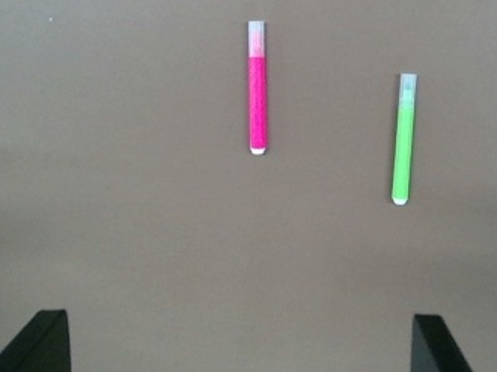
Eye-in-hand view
In the photo, compared with the pink pen at (256, 27), is the green pen at (407, 83) down or up?
=> Down.
I need the green pen at (407, 83) at the pink pen at (256, 27). Do I move it left or right in the picture?
=> Left.
Does a 200 mm forward stroke of the gripper leave the fingertips short of the green pen at (407, 83)? Reply YES or NO.
=> YES.
Say the robot moves its gripper 1000 mm forward in the direction it's pointing. Would the fingertips end up past where they'd be level with the pink pen at (256, 27)? Reply YES or NO.
=> YES.
